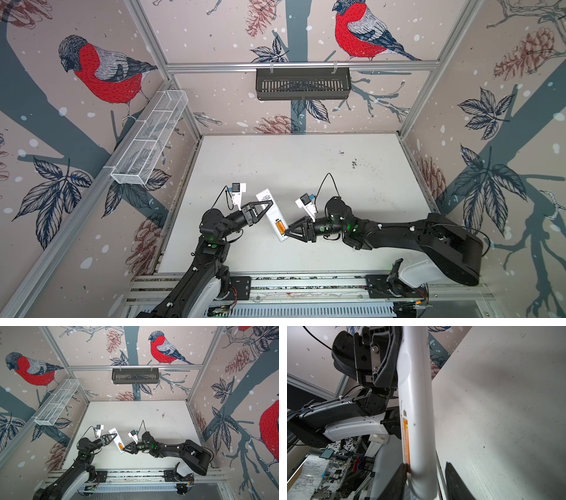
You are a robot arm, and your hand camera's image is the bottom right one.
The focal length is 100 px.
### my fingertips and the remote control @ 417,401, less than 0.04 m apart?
No

